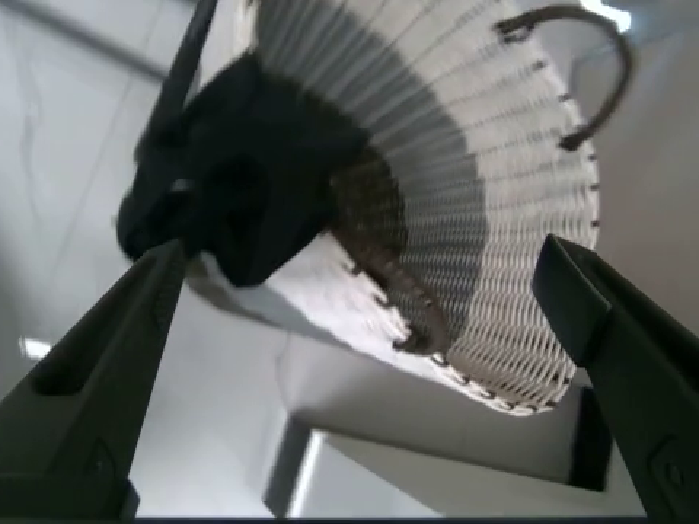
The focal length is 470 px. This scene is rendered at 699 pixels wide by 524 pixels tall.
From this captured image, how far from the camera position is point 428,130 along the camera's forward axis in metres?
0.629

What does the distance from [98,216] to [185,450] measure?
38.5 cm

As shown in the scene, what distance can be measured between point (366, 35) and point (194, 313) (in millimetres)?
466

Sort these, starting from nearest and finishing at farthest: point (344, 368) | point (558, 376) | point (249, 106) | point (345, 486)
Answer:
point (249, 106) < point (558, 376) < point (345, 486) < point (344, 368)

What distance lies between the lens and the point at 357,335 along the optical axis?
1.405ft

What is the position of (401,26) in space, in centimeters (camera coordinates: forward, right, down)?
(52.2, 5.7, -26.0)

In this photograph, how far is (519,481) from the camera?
2.828 ft

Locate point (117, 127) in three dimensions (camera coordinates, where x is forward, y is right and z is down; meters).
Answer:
(0.682, -0.345, -0.200)

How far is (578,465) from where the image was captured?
114.1 centimetres

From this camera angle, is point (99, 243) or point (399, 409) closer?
point (99, 243)

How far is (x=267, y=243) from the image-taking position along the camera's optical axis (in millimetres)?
268

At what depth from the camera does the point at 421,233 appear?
2.312 ft

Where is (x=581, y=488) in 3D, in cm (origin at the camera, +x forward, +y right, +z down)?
(110.8, 53.4, 52.2)

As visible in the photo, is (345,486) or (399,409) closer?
(345,486)

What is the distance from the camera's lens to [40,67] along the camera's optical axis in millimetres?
630

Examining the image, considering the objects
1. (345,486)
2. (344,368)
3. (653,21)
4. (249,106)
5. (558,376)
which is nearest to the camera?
(249,106)

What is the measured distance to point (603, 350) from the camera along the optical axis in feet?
0.495

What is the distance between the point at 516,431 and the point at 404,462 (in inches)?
18.62

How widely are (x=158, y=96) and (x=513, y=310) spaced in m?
0.598

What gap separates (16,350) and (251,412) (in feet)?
1.174

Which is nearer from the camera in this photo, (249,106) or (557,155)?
(249,106)

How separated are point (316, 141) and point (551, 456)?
1.125m

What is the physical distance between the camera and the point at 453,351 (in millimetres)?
589
